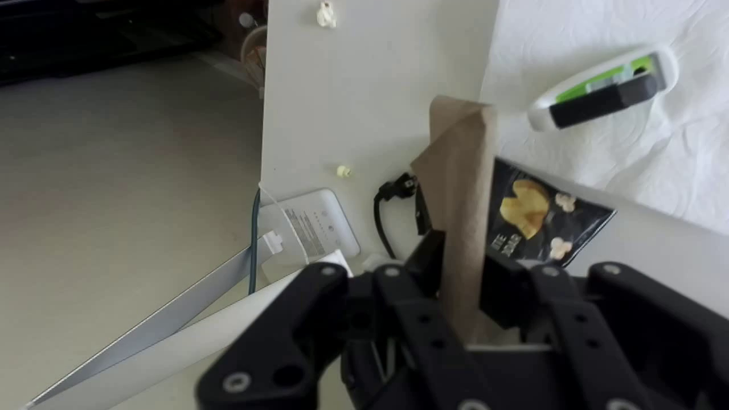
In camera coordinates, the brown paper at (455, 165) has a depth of 0.15 metres.
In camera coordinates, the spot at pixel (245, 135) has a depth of 1.46 metres.
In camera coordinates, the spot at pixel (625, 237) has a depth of 0.39 metres.
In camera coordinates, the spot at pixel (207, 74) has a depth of 1.74 metres.
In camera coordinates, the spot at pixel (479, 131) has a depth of 0.14 metres.
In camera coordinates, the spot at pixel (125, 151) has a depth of 1.26 metres.
